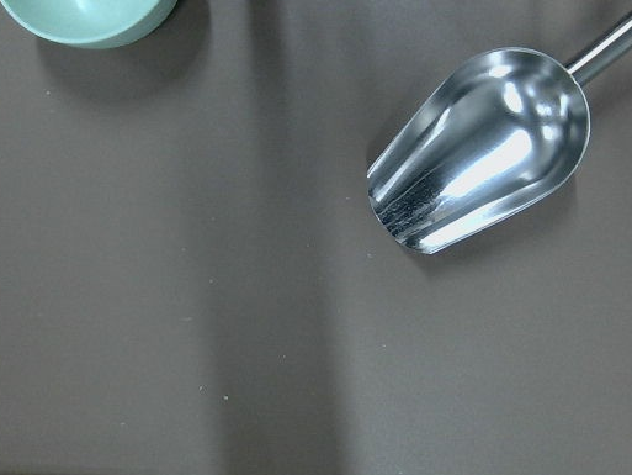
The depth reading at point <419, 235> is 38.5 centimetres.
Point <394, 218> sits 38.9 centimetres from the camera.
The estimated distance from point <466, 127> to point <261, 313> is 19.1 centimetres.
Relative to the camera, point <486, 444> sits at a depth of 38.8 centimetres.
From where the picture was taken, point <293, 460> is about 40.5 centimetres away.
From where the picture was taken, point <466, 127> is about 36.8 centimetres away.
